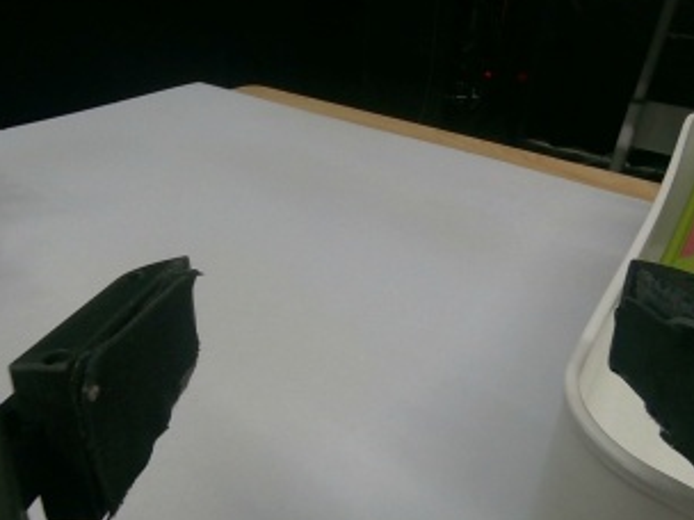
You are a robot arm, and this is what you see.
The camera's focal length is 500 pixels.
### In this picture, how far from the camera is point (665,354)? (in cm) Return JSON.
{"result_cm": 7.8}

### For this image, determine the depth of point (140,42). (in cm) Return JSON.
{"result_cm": 121.0}

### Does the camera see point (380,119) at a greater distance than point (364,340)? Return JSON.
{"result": true}

